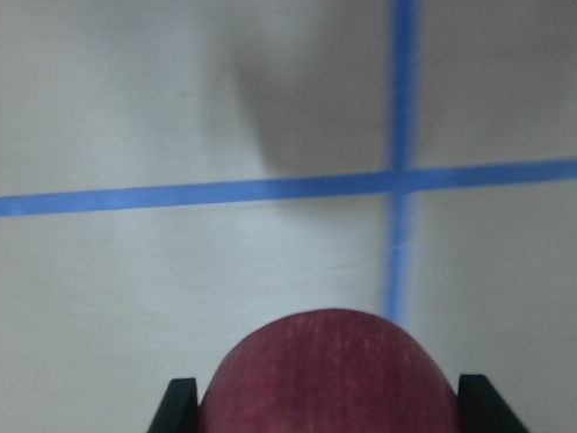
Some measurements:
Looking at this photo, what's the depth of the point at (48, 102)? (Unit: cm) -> 22.9
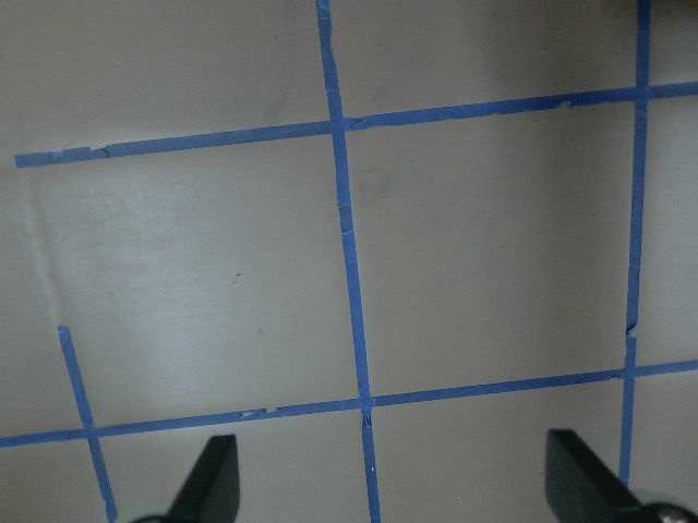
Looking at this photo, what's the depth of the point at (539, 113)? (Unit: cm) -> 39.1
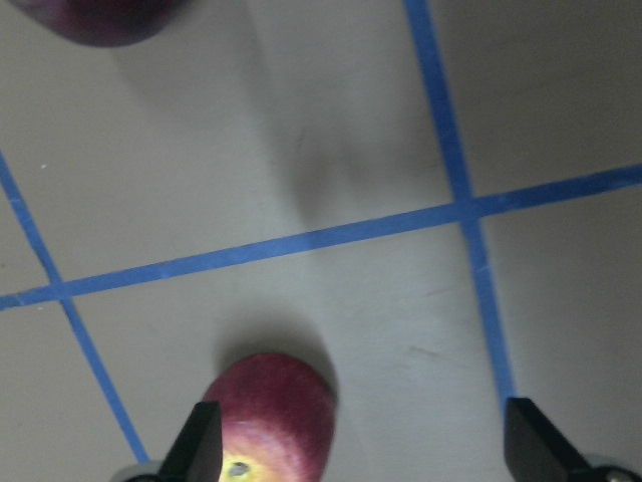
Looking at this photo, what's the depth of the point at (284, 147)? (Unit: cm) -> 22.4
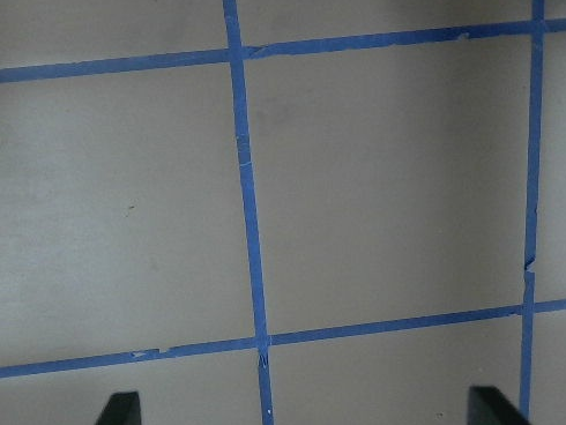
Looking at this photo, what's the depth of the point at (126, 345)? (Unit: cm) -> 45.0
